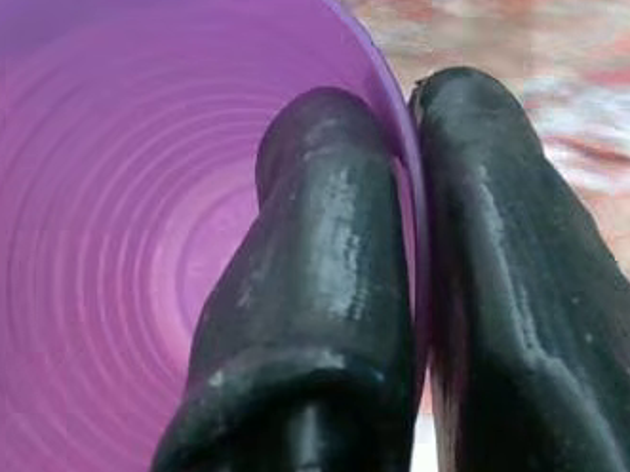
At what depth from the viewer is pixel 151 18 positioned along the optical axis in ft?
0.391

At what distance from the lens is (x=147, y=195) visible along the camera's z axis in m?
0.142

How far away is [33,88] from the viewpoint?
12.3 centimetres

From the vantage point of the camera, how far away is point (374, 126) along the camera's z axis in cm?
8.2

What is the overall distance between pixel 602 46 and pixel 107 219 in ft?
1.803

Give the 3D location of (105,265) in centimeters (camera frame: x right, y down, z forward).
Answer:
(-3.7, 0.5, 14.0)

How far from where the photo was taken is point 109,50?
124 mm

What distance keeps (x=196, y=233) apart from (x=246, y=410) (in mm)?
82

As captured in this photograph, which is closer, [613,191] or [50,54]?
[50,54]

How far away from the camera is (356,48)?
0.296ft

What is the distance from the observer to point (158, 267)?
5.68 inches

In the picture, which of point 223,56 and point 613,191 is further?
point 613,191

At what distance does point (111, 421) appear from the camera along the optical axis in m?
0.129

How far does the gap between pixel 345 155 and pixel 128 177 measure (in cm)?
7.6

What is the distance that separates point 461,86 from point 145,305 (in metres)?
0.079

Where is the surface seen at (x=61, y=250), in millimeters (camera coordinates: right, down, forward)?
(-43, 2, 136)

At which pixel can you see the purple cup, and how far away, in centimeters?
(88, 259), 13.8 centimeters

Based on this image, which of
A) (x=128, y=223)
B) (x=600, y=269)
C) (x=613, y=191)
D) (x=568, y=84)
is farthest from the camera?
(x=568, y=84)
